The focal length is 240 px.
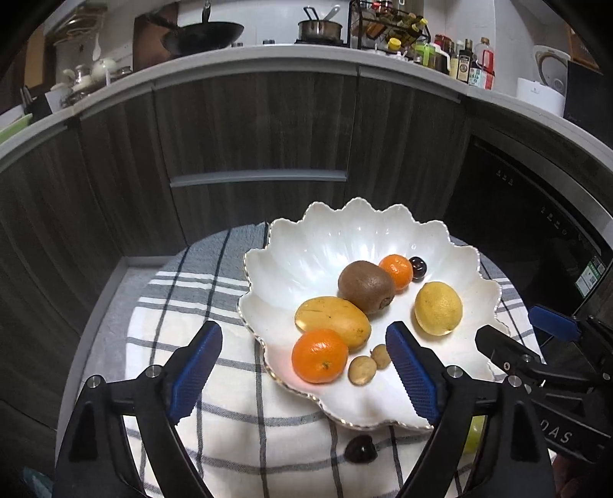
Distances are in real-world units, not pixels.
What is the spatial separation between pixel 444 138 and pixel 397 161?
0.196 meters

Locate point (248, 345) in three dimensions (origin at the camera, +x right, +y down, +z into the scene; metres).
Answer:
(-0.058, 0.088, 0.229)

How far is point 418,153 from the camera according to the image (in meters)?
0.640

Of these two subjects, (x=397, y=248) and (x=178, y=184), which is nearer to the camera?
(x=397, y=248)

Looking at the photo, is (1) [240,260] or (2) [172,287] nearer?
(2) [172,287]

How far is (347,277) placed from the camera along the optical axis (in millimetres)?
239

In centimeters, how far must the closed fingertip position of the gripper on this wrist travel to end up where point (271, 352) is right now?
6.2

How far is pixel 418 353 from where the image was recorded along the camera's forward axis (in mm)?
81

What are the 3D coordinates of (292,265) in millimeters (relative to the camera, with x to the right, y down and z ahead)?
(-13, 5, 277)

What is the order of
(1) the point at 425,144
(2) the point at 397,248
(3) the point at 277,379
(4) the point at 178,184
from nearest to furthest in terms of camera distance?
1. (3) the point at 277,379
2. (2) the point at 397,248
3. (1) the point at 425,144
4. (4) the point at 178,184

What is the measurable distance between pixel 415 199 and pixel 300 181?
0.419m

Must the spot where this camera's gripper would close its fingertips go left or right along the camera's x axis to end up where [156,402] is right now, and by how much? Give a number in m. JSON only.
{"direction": "left", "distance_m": 0.045}

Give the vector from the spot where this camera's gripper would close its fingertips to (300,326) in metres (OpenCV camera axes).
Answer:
(-0.003, 0.031, 0.099)

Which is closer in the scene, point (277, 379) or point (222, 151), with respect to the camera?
point (277, 379)

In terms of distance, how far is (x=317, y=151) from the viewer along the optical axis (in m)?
0.647

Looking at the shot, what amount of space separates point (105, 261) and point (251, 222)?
67.7 cm

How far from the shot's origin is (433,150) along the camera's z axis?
629 millimetres

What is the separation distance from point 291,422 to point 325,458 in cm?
4.6

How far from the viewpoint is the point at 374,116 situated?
0.566 meters

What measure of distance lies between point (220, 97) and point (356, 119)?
392mm

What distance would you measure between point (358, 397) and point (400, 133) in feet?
2.310

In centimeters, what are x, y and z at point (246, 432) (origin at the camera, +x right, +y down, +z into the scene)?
(-5.1, 15.1, 16.2)

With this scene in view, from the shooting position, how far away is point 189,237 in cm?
82.5

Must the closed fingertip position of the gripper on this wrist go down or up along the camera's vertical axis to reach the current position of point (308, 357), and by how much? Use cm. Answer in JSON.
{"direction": "down", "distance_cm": 4.0}

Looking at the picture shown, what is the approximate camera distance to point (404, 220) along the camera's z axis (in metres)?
0.308

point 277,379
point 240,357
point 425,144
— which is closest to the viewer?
point 277,379

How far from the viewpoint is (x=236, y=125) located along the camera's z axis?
57.2cm
